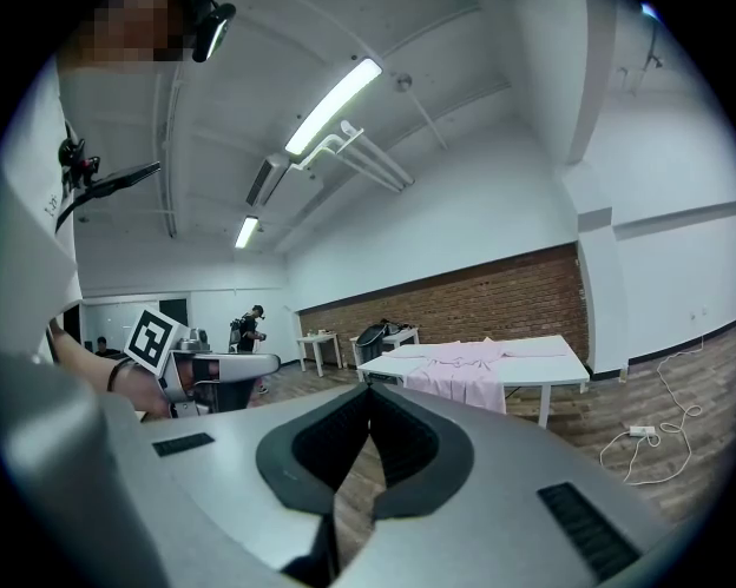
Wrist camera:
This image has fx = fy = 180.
The surface at (334, 199) and the surface at (393, 229): which is further from the camera?
the surface at (334, 199)
Tell me the distance from the viewpoint to the surface at (274, 312). In feet, please.
14.2 ft
How far does the camera sit from the surface at (247, 166), in feet?
6.4 ft
The surface at (274, 312) is how far from the surface at (334, 199), in feet?
10.4 ft
the camera and the surface at (278, 243) more than 30 ft apart? Reply YES or NO.
NO
distance camera the surface at (283, 312)
In feet, please.
14.8 ft
Along the viewing direction, how far away is the surface at (363, 197), in feet?
9.3 ft
